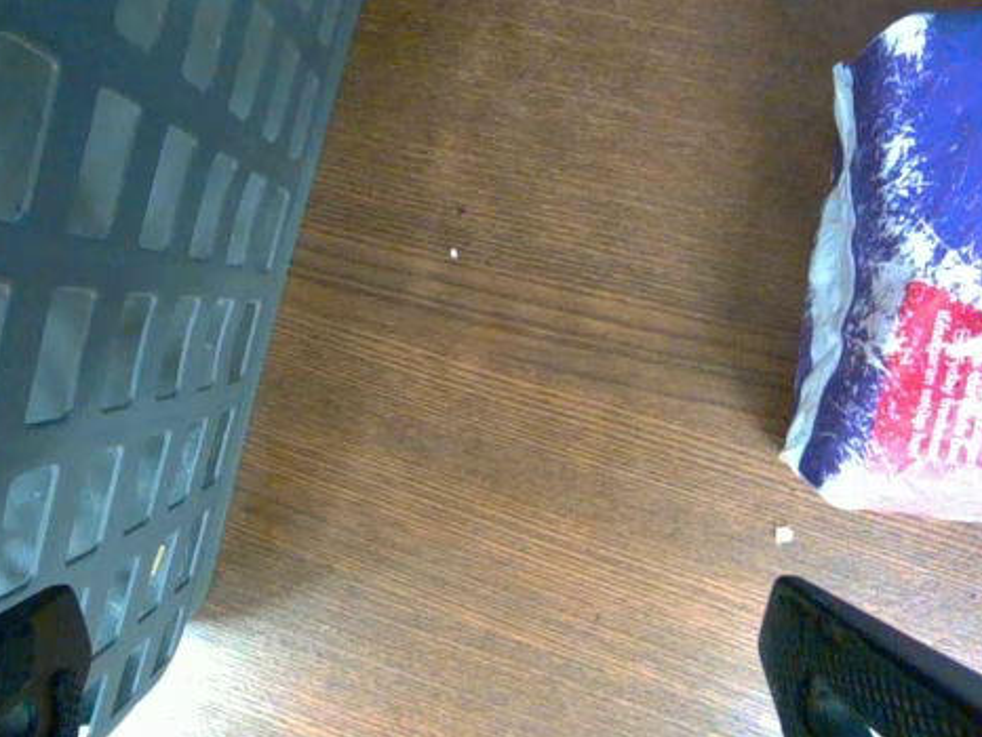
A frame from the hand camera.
fingers to the grey basket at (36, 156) how far
The fingertips are 9.6cm from the grey basket.
is the blue-and-red package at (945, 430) more right than the gripper fingers
(yes/no)
yes
How far in the gripper's pointing direction does the blue-and-red package lie beyond the fingertips?
Something like 7.9cm.
